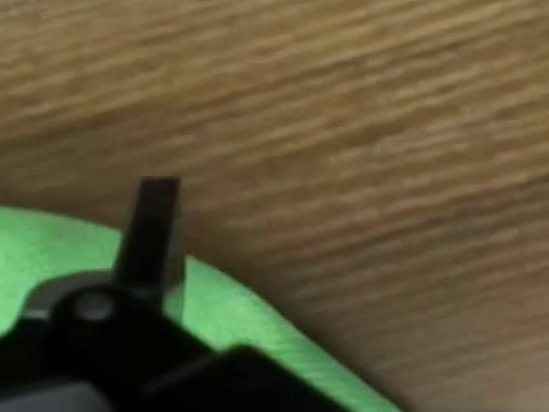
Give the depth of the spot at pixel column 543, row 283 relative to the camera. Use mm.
Seen from the camera, the spot at pixel column 543, row 283 lies at a depth of 248mm.

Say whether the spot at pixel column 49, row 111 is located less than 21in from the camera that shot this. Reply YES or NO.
YES

